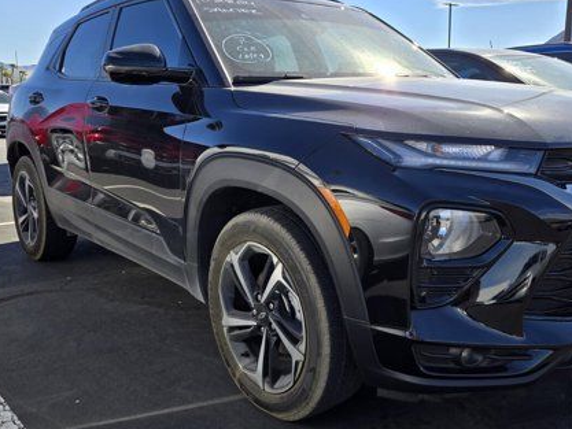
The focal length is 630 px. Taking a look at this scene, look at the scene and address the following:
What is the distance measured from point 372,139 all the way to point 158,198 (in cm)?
135

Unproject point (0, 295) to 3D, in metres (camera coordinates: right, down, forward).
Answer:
(-1.80, 0.51, 4.21)

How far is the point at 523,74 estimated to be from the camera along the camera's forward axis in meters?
5.29

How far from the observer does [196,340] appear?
11.1ft

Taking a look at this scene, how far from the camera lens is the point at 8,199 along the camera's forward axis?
25.9 ft

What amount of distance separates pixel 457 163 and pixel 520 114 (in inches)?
15.4

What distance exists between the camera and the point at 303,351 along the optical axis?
2.33 metres

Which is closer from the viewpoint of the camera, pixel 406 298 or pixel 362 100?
pixel 406 298

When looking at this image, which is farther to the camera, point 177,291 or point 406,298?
point 177,291

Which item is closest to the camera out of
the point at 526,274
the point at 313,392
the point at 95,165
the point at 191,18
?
the point at 526,274

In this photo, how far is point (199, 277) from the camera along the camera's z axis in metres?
2.89

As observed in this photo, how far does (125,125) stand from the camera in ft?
10.8

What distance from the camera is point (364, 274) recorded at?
2032mm

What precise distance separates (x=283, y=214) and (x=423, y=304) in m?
0.66

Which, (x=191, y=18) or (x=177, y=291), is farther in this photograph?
(x=177, y=291)

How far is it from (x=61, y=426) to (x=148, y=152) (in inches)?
49.3

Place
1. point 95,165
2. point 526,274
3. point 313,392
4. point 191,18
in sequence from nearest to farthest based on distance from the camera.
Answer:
point 526,274, point 313,392, point 191,18, point 95,165

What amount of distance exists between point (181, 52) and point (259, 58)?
371 millimetres

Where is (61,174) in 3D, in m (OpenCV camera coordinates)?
(-1.45, -0.26, 4.21)

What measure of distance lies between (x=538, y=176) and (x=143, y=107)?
1954 mm

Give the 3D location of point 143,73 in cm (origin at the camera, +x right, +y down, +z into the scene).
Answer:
(-63, -63, 285)

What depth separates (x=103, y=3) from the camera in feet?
13.3

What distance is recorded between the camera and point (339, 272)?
6.92 feet
